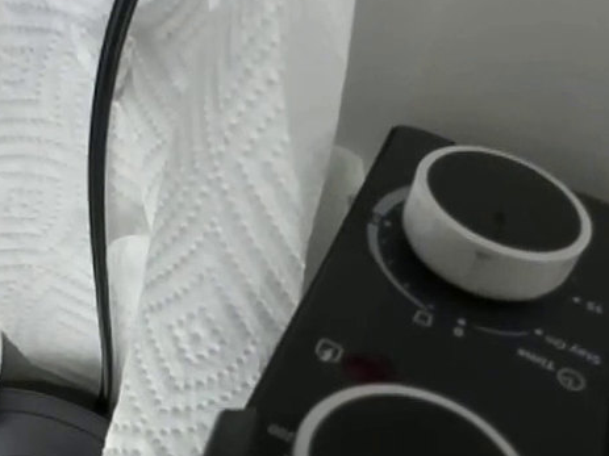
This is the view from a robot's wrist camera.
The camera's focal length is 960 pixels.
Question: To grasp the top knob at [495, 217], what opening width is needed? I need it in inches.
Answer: 1.6 in.

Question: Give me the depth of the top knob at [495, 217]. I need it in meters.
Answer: 0.215 m.

